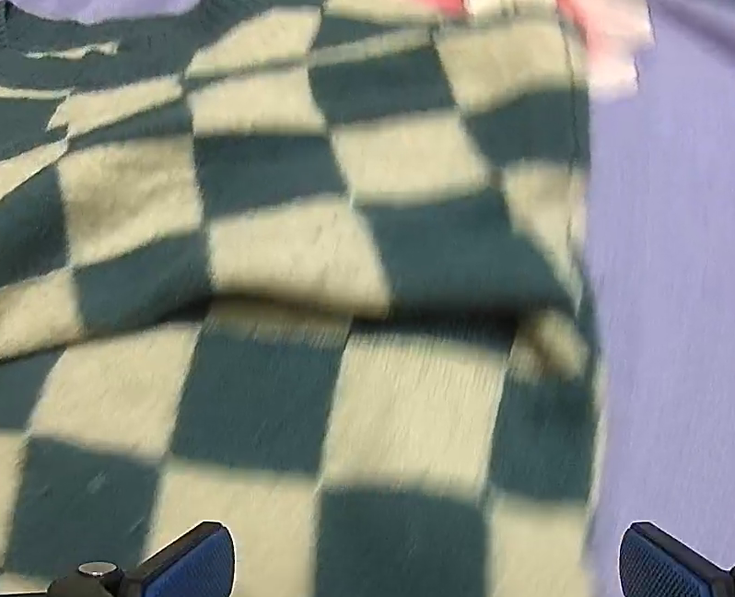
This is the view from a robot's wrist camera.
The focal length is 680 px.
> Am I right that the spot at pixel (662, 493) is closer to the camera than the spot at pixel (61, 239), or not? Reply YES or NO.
YES
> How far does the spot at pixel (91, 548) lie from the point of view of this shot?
The depth is 0.188m.
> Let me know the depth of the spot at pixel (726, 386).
The spot at pixel (726, 386) sits about 0.215m away.
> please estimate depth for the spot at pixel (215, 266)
Approximately 0.224m.
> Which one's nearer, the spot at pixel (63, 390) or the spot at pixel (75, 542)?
The spot at pixel (75, 542), it seems.
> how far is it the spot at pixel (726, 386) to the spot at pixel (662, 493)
About 0.048m, straight-line.
